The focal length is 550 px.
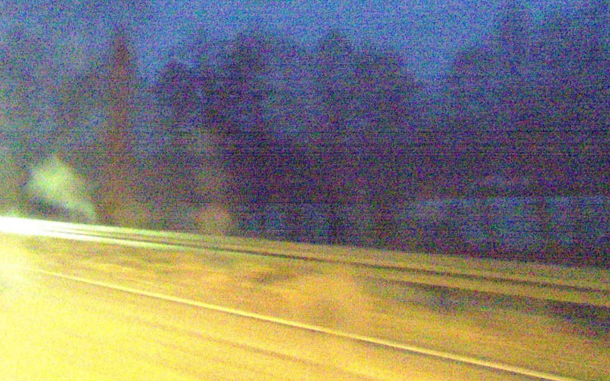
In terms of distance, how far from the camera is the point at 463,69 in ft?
144

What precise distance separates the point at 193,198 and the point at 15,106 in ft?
63.5

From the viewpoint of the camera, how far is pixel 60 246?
11634 mm

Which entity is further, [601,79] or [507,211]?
[507,211]

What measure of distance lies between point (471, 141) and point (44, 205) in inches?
1458

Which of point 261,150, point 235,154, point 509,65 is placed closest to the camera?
point 509,65

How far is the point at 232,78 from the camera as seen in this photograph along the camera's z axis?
4676 centimetres

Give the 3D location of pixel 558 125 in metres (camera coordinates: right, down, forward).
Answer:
(20.04, -5.13, 46.56)

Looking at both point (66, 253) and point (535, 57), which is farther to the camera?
point (535, 57)

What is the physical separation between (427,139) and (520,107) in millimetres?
18033

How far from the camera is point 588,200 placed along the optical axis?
4204cm

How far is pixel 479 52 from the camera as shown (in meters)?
45.5

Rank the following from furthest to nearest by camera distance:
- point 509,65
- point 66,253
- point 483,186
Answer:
1. point 483,186
2. point 509,65
3. point 66,253

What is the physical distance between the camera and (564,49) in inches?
1666

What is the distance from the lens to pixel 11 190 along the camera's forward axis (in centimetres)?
4904

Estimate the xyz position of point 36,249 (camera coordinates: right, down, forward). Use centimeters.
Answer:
(-596, 128, 1164)

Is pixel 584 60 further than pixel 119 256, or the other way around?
pixel 584 60

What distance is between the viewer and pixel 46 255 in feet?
33.3

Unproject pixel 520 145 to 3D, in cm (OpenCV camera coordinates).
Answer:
(1588, -328, 4305)

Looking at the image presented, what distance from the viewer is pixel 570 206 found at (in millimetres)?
42584

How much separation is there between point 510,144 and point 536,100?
681 centimetres

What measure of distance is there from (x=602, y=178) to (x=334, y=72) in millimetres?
22068

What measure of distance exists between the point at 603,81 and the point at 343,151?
1798 centimetres
